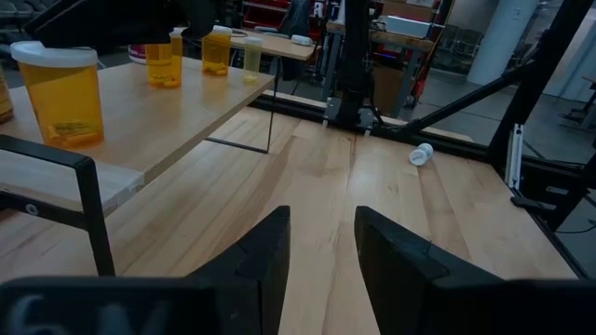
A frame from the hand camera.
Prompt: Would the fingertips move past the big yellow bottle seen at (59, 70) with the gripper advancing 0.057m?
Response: no

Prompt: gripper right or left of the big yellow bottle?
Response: right

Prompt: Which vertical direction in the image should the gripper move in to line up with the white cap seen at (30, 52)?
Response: up

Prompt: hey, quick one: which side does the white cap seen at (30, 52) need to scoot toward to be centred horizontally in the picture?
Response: right

